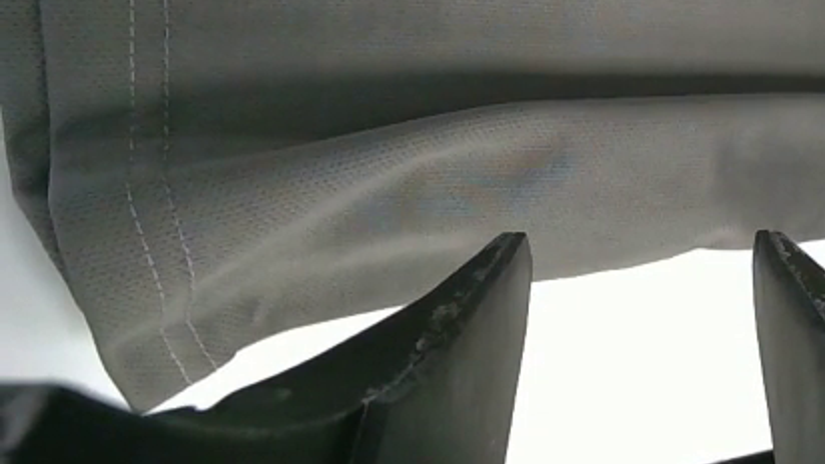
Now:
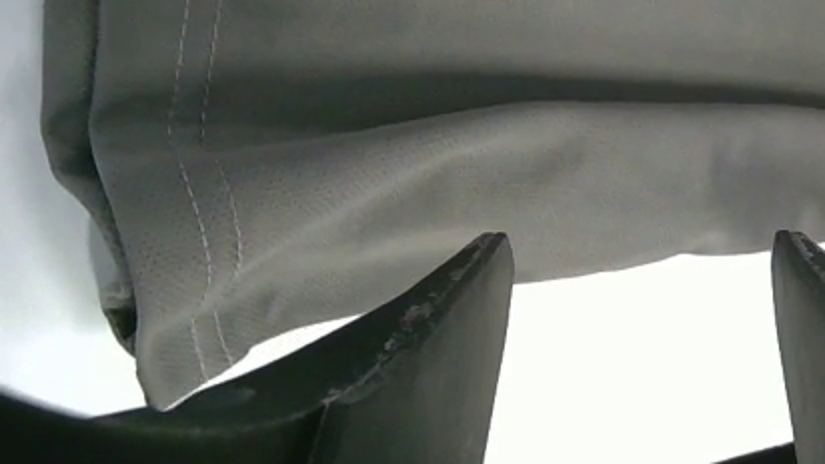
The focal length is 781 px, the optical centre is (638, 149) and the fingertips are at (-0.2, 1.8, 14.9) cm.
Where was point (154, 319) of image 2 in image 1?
[108, 333]
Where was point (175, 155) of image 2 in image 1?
[129, 171]
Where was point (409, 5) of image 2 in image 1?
[370, 9]
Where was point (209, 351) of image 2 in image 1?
[187, 356]
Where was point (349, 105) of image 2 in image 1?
[319, 112]
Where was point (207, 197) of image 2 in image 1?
[150, 215]
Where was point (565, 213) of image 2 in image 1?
[553, 214]
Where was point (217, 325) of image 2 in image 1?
[193, 332]
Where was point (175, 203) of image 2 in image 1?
[118, 222]
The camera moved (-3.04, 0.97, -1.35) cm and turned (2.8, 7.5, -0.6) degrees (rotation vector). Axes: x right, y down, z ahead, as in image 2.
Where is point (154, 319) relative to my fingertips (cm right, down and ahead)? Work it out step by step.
Same point in image 1: (108, 333)
Lens distortion: small
With the camera's turn undone = (108, 333) rotated by (-2.8, -7.5, 0.6) degrees = (-68, 389)
Parallax in x = -68 - 154 = -222 px
Pixels from centre = -68 - 638 = -706 px
Depth = (focal length × move right - pixels from centre × move ahead) / parallax = (781 × (-3.04) - (-706) × (-1.35)) / (-222) = (-2374.24 - 953.1) / (-222) = -3327.34 / (-222) = 15.0 cm
Right of the camera = (x - centre x) × depth / focal length = (154 - 638) × 15.0 / 781 = -9.3 cm
Down from the camera = (y - centre y) × depth / focal length = (319 - 149) × 15.0 / 781 = 3.3 cm
From the fingertips = (right, down, depth) - fingertips = (-9.3, 3.3, 15.0) - (-0.2, 1.8, 14.9) = (-9.1, 1.5, 0.1) cm
Between the fingers? no
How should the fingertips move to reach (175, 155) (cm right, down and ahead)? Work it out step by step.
Same point in image 1: (129, 171)
Lens distortion: small
With the camera's turn undone = (129, 171) rotated by (-2.8, -7.5, 0.6) degrees = (-33, 207)
Parallax in x = -33 - 175 = -208 px
Pixels from centre = -33 - 638 = -671 px
Depth = (focal length × move right - pixels from centre × move ahead) / parallax = (781 × (-3.04) - (-671) × (-1.35)) / (-208) = (-2374.24 - 905.85) / (-208) = -3280.09 / (-208) = 15.8 cm
Right of the camera = (x - centre x) × depth / focal length = (175 - 638) × 15.8 / 781 = -9.4 cm
Down from the camera = (y - centre y) × depth / focal length = (155 - 149) × 15.8 / 781 = 0.1 cm
From the fingertips = (right, down, depth) - fingertips = (-9.4, 0.1, 15.8) - (-0.2, 1.8, 14.9) = (-9.2, -1.7, 0.9) cm
Between the fingers? no
